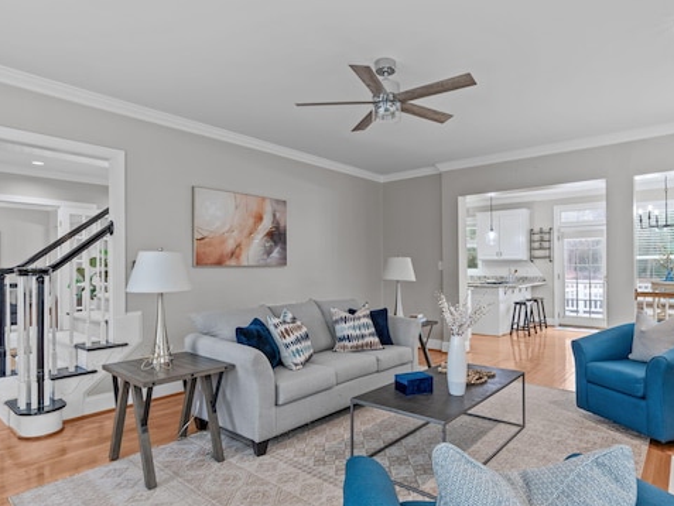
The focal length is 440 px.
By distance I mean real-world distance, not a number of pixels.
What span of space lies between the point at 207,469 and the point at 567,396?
3180 mm

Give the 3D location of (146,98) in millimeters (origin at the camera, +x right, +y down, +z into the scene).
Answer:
(-1616, -1314, 3919)

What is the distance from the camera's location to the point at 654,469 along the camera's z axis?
8.41 ft

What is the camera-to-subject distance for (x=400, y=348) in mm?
4050

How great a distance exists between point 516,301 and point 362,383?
534cm

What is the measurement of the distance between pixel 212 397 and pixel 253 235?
250 cm

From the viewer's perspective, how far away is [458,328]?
9.12ft

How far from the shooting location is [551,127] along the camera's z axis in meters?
4.55

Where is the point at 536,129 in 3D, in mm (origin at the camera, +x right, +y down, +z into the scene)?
(2102, -1297, 4603)

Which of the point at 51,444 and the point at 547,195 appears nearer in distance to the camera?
the point at 51,444

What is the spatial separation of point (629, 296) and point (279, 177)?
418cm

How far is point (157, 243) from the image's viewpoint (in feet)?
14.0

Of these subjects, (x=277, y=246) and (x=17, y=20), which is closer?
(x=17, y=20)

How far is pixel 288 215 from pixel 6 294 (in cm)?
288

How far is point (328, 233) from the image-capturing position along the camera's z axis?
20.1 ft

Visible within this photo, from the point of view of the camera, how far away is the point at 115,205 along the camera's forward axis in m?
4.04

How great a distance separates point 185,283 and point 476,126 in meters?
3.24

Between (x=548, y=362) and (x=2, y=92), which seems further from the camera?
(x=548, y=362)

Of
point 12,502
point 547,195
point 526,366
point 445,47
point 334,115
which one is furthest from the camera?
point 547,195

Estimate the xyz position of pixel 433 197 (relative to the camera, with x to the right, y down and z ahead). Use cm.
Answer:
(142, -81, 645)

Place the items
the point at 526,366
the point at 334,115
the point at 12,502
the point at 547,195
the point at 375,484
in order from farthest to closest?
the point at 547,195, the point at 526,366, the point at 334,115, the point at 12,502, the point at 375,484

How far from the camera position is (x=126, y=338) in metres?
4.04

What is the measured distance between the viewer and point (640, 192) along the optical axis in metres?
7.63
